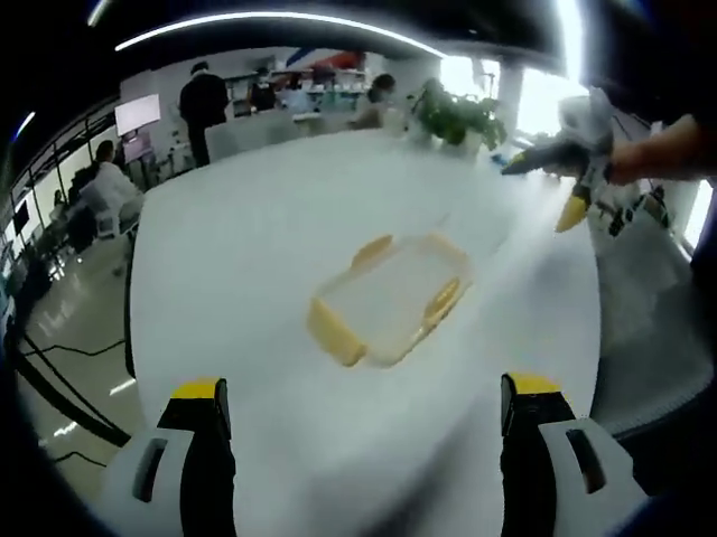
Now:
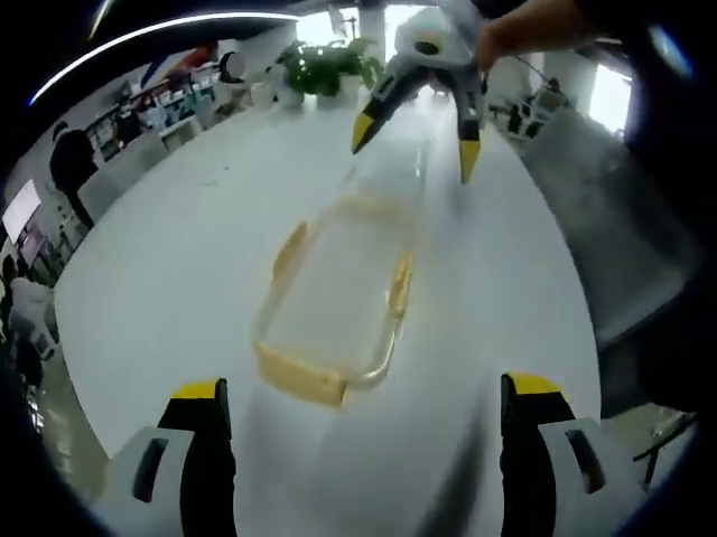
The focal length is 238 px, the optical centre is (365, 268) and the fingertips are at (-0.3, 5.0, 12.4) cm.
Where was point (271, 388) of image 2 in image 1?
[308, 331]
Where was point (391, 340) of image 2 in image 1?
[414, 340]
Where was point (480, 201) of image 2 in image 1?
[541, 277]
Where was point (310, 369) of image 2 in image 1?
[344, 329]
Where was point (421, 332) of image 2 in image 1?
[440, 346]
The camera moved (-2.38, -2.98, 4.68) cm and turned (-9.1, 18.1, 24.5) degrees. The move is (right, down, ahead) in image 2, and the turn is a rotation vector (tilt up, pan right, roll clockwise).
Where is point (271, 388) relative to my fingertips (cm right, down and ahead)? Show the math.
Same point in image 1: (308, 331)
Lens distortion: too large to triangulate
Depth by eye ~ 14.8 cm
Right of the camera ~ -6.8 cm
Down from the camera ~ 8.7 cm
From the fingertips = (right, down, depth) - fingertips = (-6.8, 8.7, 14.8) - (-0.3, 5.0, 12.4) = (-6.5, 3.7, 2.4) cm
Is that point where the fingertips would close? no
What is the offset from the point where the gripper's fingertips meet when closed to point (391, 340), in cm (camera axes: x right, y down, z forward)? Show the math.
Same point in image 1: (414, 340)
Lens distortion: small
Corrected for the turn = (414, 340) rotated by (9.1, -18.1, -24.5) degrees = (356, 290)
Shift in y = 290 - 340 = -50 px
Pixels from centre = 290 - 268 = 22 px
Depth = (focal length * move down - pixels from centre * move ahead) / shift = (238 * (-2.98) - 22 * 4.68) / (-50) = (-709.24 - 102.96) / (-50) = -812.2 / (-50) = 16.2 cm
Right of the camera ~ 1.9 cm
Down from the camera ~ 5.1 cm
From the fingertips = (right, down, depth) - fingertips = (1.9, 5.1, 16.2) - (-0.3, 5.0, 12.4) = (2.2, 0.1, 3.8) cm
Is that point where the fingertips would close? no
